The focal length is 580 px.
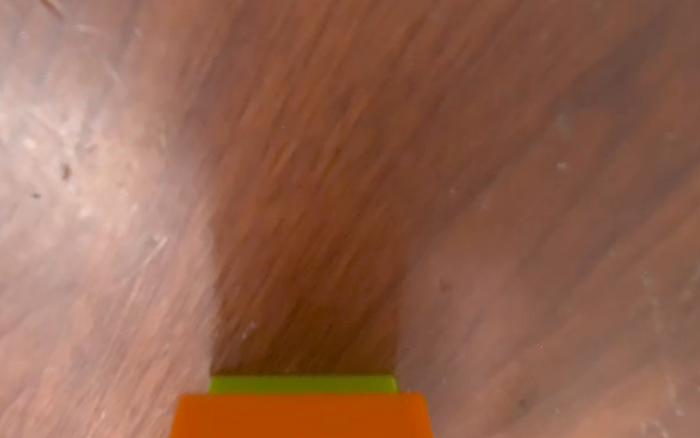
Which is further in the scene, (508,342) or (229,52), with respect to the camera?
(508,342)

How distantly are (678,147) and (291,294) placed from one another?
0.189 feet

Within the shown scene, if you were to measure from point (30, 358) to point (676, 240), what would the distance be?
4.06 inches

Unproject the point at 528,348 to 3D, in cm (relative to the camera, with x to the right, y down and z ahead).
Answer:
(3.0, 2.0, 9.7)

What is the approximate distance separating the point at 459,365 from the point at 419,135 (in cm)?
4.0

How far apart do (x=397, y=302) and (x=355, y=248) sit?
0.01 meters

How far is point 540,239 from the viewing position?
8.7 cm

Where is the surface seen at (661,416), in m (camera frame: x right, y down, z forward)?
(0.057, 0.034, 0.107)

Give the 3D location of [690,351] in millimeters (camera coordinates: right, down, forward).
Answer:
(57, 21, 99)

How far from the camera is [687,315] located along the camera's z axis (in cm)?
9.5

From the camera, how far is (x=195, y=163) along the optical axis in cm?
7.8

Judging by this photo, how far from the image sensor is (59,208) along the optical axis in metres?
0.08

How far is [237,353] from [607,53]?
6.7 centimetres

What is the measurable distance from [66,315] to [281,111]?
47mm

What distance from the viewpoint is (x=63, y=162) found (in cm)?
7.7

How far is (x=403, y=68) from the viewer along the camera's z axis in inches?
2.91

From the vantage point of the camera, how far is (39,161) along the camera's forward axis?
0.253 feet

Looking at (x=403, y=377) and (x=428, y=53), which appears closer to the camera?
(x=428, y=53)

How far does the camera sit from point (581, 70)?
0.07 metres

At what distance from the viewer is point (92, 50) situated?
7.1cm

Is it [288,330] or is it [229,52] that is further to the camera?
[288,330]
